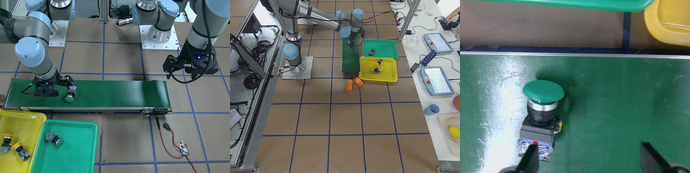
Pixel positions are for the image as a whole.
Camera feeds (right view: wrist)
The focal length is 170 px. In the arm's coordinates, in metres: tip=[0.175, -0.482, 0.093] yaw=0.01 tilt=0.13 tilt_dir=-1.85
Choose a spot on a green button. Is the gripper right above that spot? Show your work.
Green button: at (543, 107)
Where the gripper would land: (587, 131)
Offset right in the image ≈ -0.042 m
Offset up in the image ≈ 0.038 m
Image right, in the arm's axes = (cos(yaw), sin(yaw)) = (cos(0.01), sin(0.01)) = (1.000, 0.010)
Image up, in the arm's axes = (-sin(yaw), cos(yaw)) = (-0.010, 1.000)
Move = offset right * image right + offset up * image up = -0.042 * (1.000, 0.010) + 0.038 * (-0.010, 1.000) = (-0.042, 0.038) m
Goal = tip + move = (0.175, -0.482) + (-0.042, 0.038) = (0.133, -0.444) m
Length of the move = sqrt((-0.042)^2 + 0.038^2) = 0.057 m
Lined up (within 0.02 m)? 0.057 >= 0.02, so no
